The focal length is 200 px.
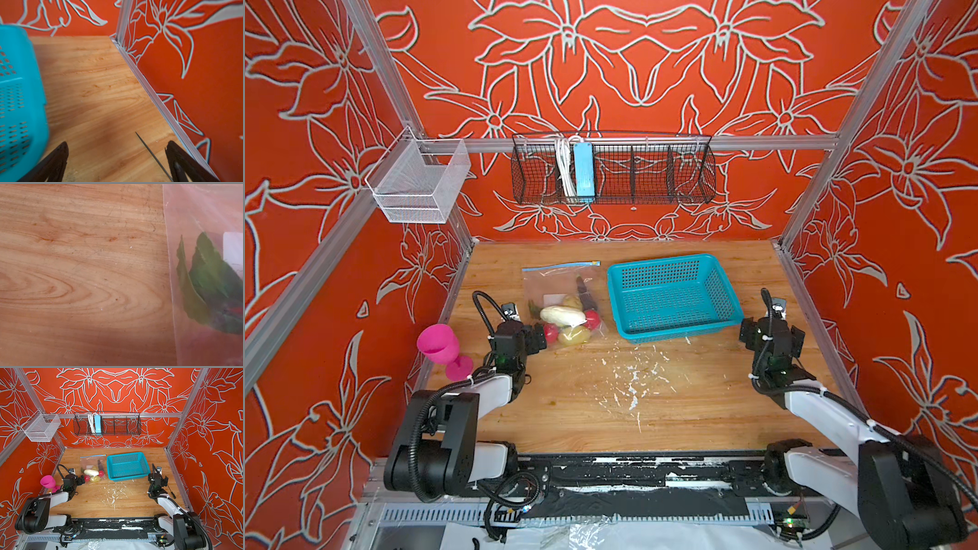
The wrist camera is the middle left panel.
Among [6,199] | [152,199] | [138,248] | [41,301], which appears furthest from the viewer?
[6,199]

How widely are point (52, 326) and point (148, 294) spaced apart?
87mm

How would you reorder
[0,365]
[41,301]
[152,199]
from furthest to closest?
1. [152,199]
2. [41,301]
3. [0,365]

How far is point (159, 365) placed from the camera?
0.513 feet

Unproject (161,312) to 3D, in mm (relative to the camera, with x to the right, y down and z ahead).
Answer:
(37, 31, 178)

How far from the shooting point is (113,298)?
0.626 feet

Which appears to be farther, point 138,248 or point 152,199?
point 152,199

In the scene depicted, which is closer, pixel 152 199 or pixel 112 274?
pixel 112 274

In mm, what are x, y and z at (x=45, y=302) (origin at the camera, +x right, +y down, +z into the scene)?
(-67, 23, 196)

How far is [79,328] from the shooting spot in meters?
0.180

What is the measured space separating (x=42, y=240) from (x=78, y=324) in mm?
104

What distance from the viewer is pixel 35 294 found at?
202 millimetres

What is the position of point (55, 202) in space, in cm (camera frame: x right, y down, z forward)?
(-8.0, -8.5, 26.7)

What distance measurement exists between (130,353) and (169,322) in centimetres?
4.1

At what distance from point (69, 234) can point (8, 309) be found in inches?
3.62

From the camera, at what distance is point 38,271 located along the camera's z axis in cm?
21.5

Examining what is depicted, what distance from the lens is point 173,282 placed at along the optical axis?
0.629ft

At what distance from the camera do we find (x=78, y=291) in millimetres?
198

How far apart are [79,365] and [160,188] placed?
0.218 meters

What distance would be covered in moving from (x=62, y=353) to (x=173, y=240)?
5.83 inches

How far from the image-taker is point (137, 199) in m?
0.258

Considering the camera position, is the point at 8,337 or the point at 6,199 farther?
the point at 6,199

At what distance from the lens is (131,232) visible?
230 mm
